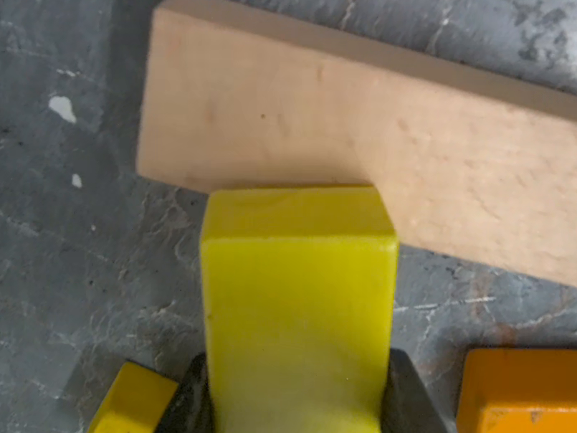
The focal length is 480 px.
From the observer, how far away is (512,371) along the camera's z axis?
115 millimetres

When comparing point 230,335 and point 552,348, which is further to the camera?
point 552,348

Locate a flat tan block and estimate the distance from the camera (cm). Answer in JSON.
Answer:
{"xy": [412, 141], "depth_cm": 7.7}

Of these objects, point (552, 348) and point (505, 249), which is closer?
point (505, 249)

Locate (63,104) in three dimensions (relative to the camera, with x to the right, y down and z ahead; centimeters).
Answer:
(-4.5, -2.1, 9.4)

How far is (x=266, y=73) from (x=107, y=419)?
0.312ft

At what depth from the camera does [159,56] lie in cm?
7.1

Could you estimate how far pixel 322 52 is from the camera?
0.229 feet

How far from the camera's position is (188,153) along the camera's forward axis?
8.1 cm

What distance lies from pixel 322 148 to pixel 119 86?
0.138ft

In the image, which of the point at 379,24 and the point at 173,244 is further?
the point at 173,244

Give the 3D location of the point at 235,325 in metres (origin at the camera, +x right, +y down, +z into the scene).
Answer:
(-0.008, 0.015, 0.078)

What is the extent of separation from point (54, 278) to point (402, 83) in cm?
9.4

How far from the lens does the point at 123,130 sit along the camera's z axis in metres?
0.096

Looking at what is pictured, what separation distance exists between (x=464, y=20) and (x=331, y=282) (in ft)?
0.155

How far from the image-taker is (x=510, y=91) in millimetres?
76

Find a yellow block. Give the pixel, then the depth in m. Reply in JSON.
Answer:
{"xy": [295, 290], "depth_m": 0.074}

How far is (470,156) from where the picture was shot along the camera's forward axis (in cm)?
7.8

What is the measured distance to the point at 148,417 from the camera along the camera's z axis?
0.129m
